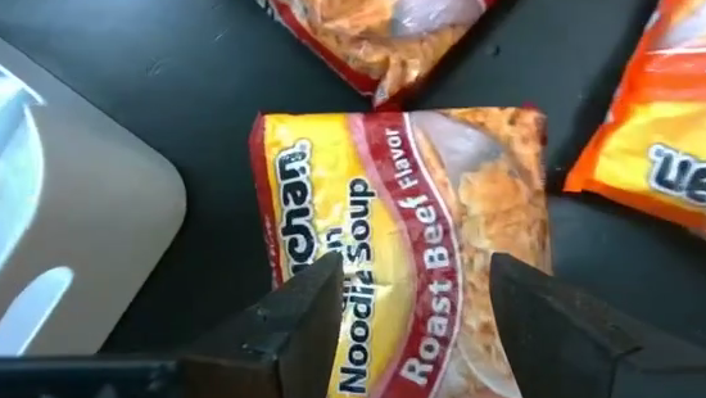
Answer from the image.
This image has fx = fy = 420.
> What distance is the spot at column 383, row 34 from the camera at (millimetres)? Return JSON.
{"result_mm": 152}
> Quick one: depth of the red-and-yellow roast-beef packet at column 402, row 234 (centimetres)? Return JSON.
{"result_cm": 13.1}
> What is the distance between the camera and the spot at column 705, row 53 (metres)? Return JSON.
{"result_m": 0.126}
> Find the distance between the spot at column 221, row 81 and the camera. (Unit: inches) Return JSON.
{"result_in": 7.7}
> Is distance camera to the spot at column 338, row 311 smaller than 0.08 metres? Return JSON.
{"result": false}
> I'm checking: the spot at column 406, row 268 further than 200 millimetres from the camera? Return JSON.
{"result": false}
